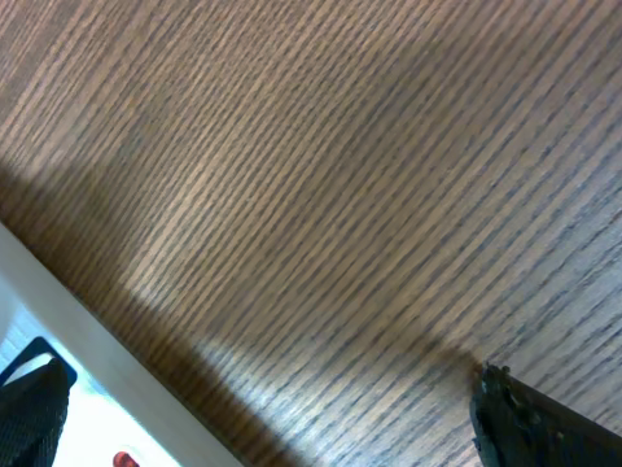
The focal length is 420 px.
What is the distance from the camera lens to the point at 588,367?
0.329ft

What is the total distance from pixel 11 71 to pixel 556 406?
0.16m

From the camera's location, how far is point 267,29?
0.349 ft

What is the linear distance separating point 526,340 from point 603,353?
0.051ft

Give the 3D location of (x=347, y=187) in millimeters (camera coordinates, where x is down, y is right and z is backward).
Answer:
(-11, 9, -106)

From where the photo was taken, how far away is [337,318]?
0.354 feet

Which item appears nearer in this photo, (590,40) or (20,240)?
(590,40)

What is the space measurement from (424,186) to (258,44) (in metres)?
0.06

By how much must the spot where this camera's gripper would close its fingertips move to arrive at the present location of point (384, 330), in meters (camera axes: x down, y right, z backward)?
(-0.011, 0.027, -0.012)

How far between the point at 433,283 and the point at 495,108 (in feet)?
0.14

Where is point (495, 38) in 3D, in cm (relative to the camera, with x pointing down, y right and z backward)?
(-4.4, 4.2, -9.9)

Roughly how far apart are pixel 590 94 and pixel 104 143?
12.1 cm

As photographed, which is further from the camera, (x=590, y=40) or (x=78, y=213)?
(x=78, y=213)

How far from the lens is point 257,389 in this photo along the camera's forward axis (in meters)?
0.11

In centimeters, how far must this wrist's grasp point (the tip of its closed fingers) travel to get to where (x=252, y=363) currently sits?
1.9

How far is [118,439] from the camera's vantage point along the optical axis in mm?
97

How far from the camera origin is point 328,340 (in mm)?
109

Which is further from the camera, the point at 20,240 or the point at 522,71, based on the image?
the point at 20,240

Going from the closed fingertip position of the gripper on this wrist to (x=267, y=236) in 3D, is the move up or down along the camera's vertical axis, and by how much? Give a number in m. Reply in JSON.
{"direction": "up", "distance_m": 0.034}

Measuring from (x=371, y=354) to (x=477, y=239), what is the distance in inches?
1.49

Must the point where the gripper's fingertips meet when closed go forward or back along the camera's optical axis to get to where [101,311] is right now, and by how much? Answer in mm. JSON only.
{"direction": "forward", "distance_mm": 23}

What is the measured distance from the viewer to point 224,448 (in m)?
0.11

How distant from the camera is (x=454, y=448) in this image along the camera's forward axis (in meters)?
0.11

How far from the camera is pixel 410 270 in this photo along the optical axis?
105 mm

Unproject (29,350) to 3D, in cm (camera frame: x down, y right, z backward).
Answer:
(3.0, -7.1, -9.9)
